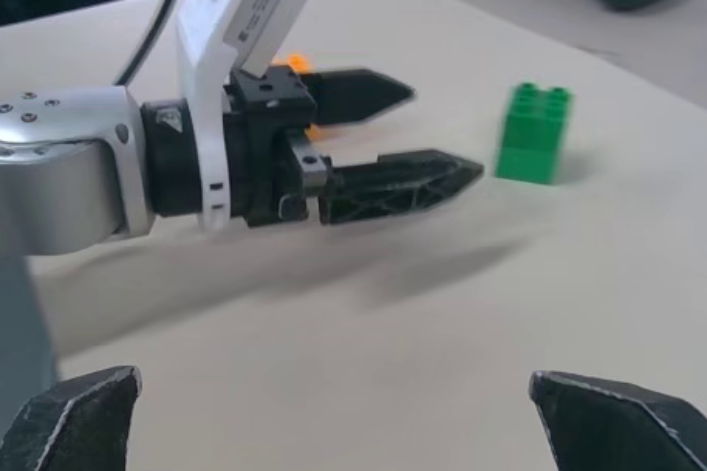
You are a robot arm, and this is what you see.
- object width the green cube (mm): 29
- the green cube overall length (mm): 46
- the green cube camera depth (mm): 303
